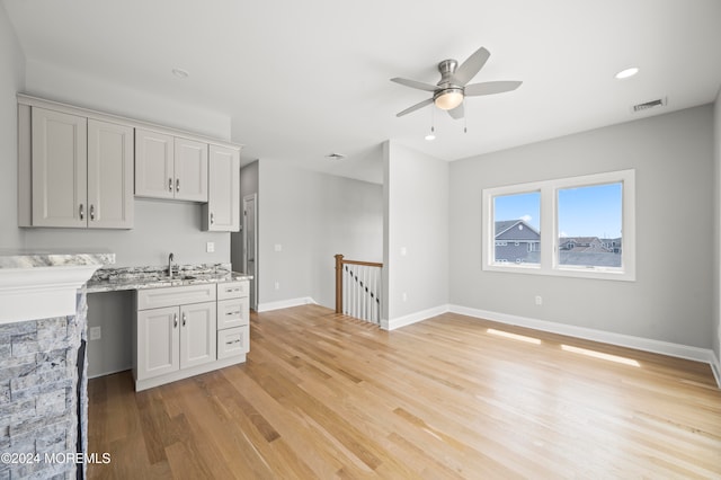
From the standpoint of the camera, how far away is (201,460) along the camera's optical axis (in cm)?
174

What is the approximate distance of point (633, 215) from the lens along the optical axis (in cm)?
354

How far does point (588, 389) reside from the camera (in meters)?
2.57

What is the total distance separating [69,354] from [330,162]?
193 inches

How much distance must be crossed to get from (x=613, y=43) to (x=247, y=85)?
299 cm

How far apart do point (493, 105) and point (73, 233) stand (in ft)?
13.8

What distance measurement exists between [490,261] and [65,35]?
539cm

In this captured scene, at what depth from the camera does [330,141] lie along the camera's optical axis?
431cm

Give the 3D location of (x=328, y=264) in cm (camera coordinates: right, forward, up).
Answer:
(-69, 625, -52)

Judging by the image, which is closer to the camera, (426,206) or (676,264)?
(676,264)

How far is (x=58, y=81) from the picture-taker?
98.3 inches

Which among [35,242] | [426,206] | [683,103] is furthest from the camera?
[426,206]

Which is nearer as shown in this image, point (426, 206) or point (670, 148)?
point (670, 148)

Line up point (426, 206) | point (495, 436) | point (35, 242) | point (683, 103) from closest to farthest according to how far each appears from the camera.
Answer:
point (495, 436)
point (35, 242)
point (683, 103)
point (426, 206)

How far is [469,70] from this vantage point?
2123 mm

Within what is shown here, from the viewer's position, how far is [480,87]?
2.25 metres

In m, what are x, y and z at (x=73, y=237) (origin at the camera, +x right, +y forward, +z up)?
(-2.51, 2.57, 0.02)

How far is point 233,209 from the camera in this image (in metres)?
3.30

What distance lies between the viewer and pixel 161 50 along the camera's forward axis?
88.4 inches

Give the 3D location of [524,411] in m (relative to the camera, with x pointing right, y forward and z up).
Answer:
(1.25, 2.23, -1.31)

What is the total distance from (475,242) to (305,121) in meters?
3.35

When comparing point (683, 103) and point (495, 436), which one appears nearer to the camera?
point (495, 436)

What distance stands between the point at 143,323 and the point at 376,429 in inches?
82.9
